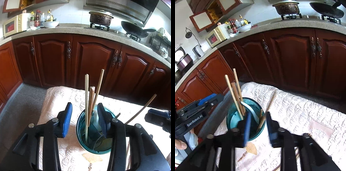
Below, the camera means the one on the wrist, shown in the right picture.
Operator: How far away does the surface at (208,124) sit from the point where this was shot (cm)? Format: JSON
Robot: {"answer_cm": 105.2}
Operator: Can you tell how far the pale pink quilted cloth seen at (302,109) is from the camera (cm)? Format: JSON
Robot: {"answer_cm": 24.6}
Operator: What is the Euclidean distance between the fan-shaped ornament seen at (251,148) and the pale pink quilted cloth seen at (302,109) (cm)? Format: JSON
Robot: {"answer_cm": 23.6}
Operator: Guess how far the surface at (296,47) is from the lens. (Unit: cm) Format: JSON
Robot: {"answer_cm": 53.1}
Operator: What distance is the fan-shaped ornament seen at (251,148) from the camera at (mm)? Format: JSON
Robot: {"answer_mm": 238}
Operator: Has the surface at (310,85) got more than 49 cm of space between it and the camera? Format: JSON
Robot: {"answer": true}
